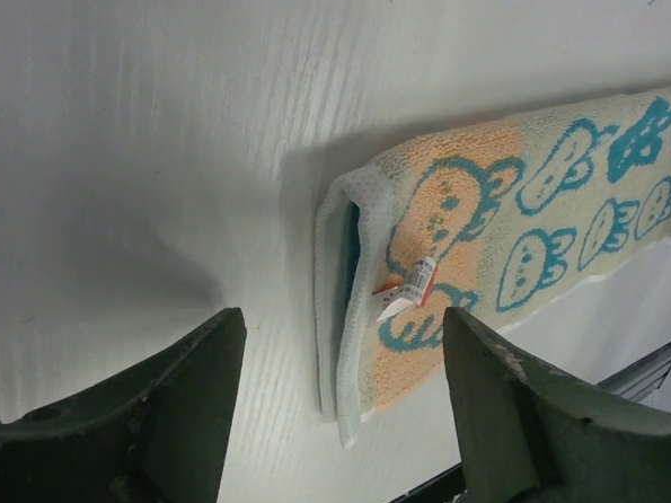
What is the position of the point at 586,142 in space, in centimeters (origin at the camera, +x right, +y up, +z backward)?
(12.2, 5.3, -23.2)

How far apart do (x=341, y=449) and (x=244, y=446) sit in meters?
0.064

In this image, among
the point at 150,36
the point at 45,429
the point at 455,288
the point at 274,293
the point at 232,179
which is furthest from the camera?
the point at 455,288

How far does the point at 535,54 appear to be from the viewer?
0.193 metres

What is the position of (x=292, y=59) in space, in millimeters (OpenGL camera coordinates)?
(-12, 52, -132)

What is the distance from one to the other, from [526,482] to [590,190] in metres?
0.227

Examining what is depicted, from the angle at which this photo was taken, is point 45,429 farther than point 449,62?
No

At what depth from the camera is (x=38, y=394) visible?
0.430 ft

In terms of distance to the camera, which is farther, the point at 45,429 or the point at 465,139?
the point at 465,139

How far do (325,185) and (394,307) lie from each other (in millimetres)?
65

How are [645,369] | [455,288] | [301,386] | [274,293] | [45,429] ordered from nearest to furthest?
[45,429]
[274,293]
[301,386]
[455,288]
[645,369]

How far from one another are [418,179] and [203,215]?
74 mm

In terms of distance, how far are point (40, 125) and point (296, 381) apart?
0.129m

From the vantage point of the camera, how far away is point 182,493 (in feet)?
0.303

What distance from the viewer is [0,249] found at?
0.110 m

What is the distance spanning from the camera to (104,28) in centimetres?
10.3

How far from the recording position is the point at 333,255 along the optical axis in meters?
0.174

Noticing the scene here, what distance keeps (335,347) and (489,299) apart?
100mm

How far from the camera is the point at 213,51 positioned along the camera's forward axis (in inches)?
4.66

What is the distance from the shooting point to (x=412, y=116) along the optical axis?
168mm

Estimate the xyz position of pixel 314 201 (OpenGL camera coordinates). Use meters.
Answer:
(-0.007, 0.016, -0.158)

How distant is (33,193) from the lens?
4.29 inches

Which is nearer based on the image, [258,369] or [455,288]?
[258,369]
